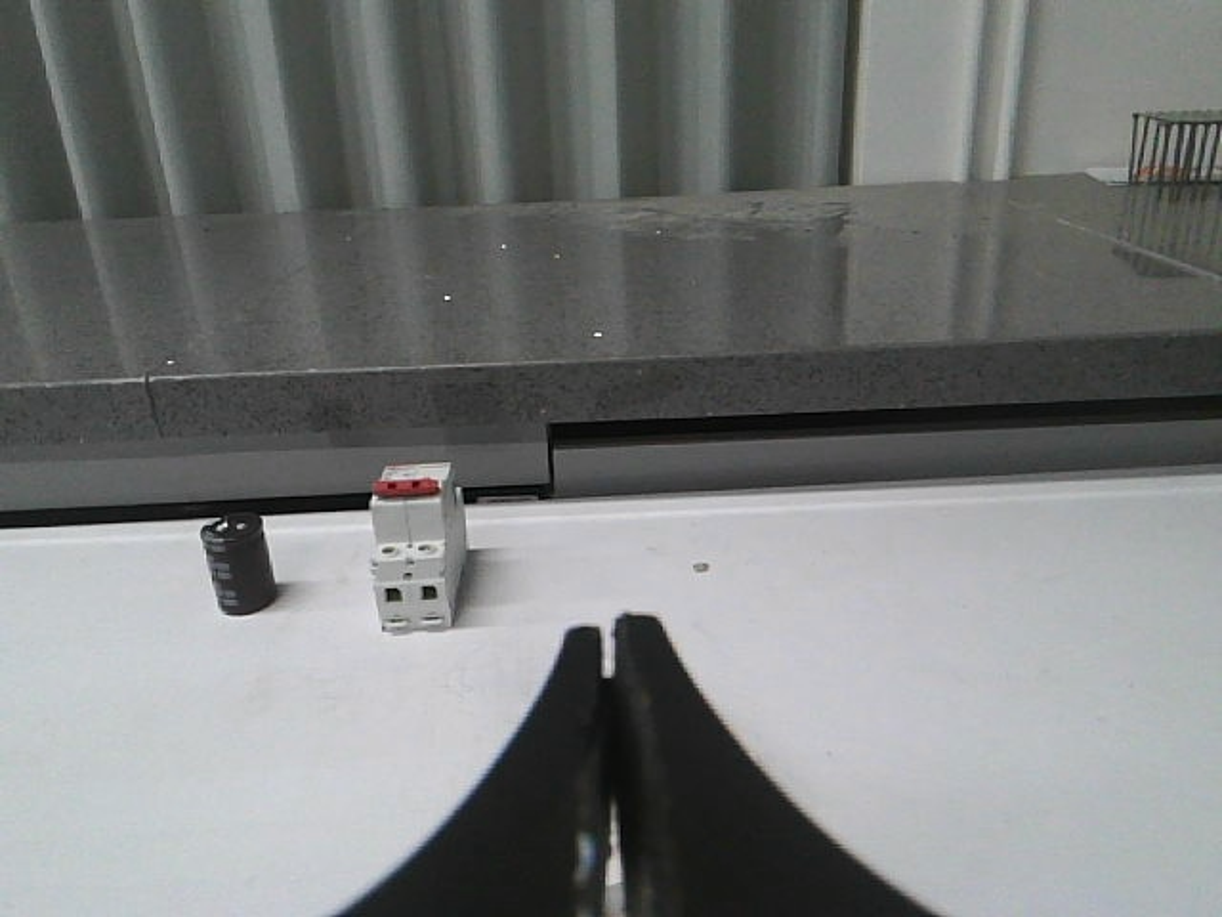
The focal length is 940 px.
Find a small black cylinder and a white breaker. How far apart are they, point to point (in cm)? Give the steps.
Small black cylinder: at (235, 545), depth ≈ 47.6 cm
White breaker: at (417, 514), depth ≈ 45.7 cm
Difference across the image ≈ 9.6 cm
Depth difference = 47.6 − 45.7 = 1.9 cm
Distance = √(difference across the image² + depth difference²) = √(9.6² + 1.9²) = 9.8 cm
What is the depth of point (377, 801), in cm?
36.8
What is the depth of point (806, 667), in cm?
43.1
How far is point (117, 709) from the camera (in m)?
0.427
